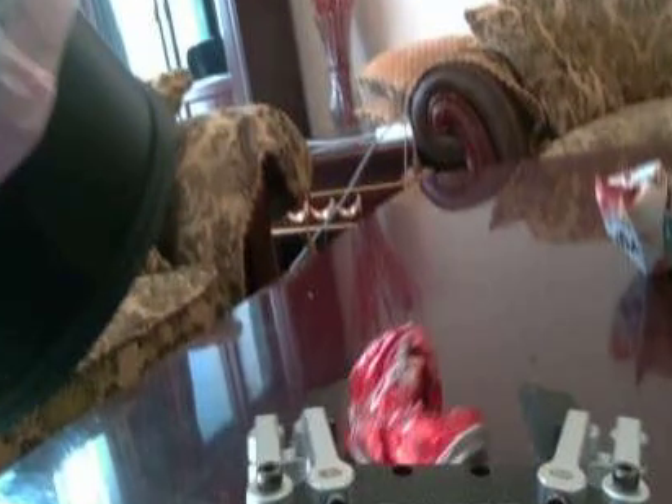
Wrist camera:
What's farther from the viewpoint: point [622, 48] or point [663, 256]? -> My answer is point [622, 48].
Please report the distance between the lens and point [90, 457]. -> I'd estimate 15.5 inches.
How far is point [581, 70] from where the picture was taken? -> Roughly 57.1 inches.
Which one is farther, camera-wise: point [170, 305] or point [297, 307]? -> Point [170, 305] is the more distant one.
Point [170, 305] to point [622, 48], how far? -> Roughly 58.4 inches.
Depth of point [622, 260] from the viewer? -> 17.2 inches from the camera.
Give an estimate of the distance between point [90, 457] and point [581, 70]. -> The distance is about 57.7 inches.
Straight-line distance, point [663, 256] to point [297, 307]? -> roughly 13.4 inches
